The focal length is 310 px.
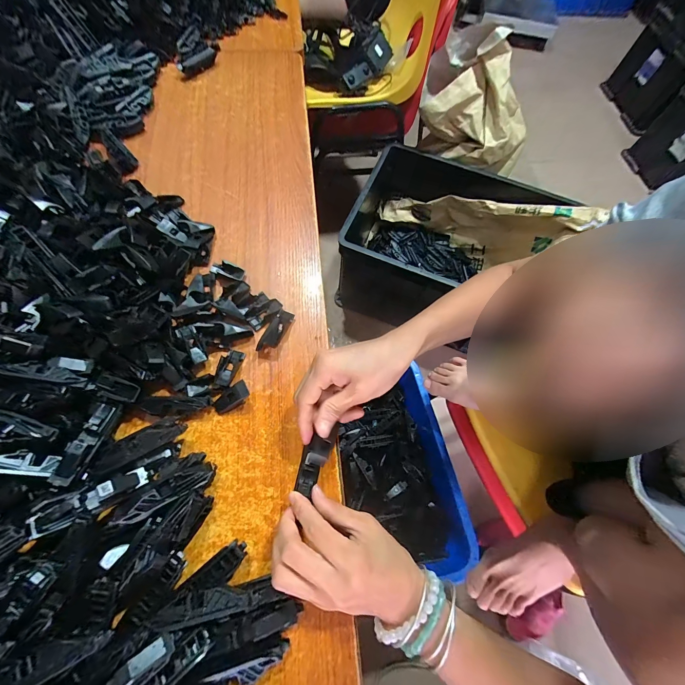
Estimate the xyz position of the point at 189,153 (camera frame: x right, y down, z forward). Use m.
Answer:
(-0.219, -0.271, 0.437)

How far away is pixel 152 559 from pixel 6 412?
0.18 m

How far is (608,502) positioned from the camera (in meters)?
0.32

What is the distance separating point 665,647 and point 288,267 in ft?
1.37

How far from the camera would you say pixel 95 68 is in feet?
1.42

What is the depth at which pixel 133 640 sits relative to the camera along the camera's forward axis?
20.8 centimetres

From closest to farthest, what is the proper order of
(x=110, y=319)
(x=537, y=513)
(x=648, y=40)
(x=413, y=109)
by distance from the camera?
(x=110, y=319)
(x=537, y=513)
(x=413, y=109)
(x=648, y=40)

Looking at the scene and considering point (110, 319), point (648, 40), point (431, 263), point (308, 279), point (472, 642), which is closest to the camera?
point (472, 642)

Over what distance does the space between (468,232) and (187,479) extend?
105.3 centimetres

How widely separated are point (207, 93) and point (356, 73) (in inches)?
19.67

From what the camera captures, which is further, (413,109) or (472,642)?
(413,109)

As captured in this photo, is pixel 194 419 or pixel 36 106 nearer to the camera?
pixel 194 419

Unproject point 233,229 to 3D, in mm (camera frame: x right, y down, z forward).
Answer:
(-140, -146, 392)

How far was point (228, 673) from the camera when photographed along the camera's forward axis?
0.22m

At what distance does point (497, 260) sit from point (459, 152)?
36.1 centimetres

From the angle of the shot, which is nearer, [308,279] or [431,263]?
[308,279]

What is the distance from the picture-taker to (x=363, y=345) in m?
0.27

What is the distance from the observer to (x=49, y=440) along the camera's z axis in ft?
0.84

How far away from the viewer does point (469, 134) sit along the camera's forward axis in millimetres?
889

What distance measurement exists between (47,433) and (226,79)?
1.860 feet

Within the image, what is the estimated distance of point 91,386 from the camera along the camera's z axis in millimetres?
273

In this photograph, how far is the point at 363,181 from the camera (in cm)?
102.2

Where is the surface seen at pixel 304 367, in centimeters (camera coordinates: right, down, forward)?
(-4.1, 2.7, 32.8)
